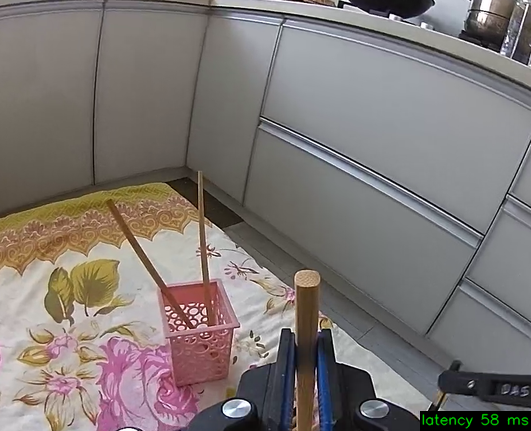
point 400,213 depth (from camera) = 803mm
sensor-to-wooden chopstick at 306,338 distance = 121mm
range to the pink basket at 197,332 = 332mm
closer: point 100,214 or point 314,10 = Point 100,214
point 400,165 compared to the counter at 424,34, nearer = The counter at 424,34
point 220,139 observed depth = 1255mm
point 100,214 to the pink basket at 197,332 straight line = 415mm
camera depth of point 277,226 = 1135mm
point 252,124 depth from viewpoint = 1114mm
